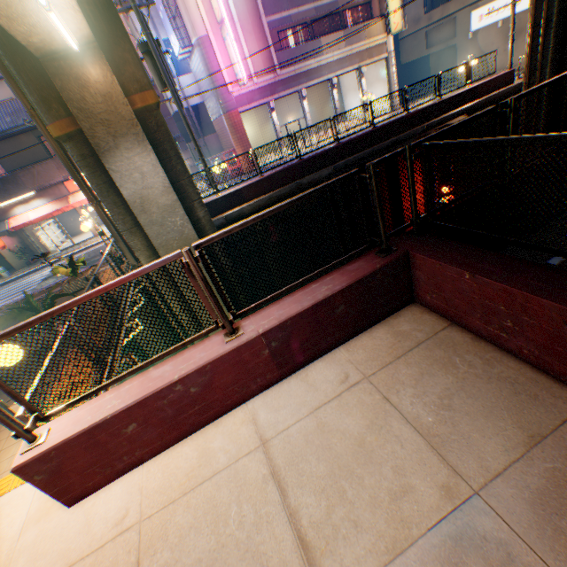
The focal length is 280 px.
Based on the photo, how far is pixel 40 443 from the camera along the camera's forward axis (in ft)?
10.5

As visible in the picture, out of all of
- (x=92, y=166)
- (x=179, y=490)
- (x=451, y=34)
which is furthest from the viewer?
(x=451, y=34)

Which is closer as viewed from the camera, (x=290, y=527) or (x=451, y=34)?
(x=290, y=527)

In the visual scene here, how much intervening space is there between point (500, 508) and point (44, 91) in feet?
40.4

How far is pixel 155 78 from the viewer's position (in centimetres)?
1171

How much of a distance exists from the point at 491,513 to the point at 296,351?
2.42m

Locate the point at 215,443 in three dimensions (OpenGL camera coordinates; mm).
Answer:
(-852, -2011, -3564)

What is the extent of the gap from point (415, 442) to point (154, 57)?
14.5 m

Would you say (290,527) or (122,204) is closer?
(290,527)

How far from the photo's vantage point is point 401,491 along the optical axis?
101 inches

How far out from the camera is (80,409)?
348 cm

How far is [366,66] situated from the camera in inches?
944

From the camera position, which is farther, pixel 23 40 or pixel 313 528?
pixel 23 40

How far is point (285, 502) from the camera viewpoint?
278cm

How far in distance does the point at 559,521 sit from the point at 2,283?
26037 millimetres

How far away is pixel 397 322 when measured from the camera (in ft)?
14.0

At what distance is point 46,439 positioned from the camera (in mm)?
3223

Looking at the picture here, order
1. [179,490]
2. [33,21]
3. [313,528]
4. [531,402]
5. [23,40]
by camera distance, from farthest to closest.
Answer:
[23,40]
[33,21]
[179,490]
[531,402]
[313,528]

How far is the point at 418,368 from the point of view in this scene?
11.6 feet

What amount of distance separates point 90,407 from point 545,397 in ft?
16.4

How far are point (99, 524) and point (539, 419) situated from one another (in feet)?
15.5

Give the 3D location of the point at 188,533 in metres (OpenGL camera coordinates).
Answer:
(-0.95, -2.50, -2.83)

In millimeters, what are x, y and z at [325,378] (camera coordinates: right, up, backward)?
(570, -1291, -3842)
